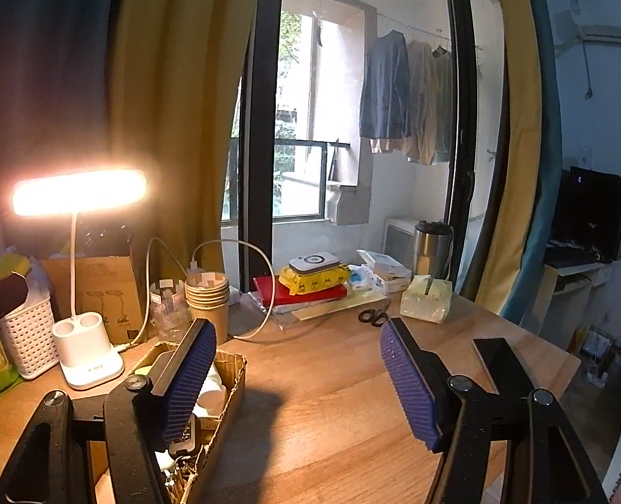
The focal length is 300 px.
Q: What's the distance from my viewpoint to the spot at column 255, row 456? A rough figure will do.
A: 28cm
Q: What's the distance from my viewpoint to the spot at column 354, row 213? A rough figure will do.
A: 249cm
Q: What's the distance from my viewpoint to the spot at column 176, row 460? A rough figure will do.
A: 23cm
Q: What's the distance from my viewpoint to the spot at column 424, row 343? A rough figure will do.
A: 50cm
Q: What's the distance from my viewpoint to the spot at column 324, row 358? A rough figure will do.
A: 47cm
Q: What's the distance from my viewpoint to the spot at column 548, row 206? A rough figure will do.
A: 84cm
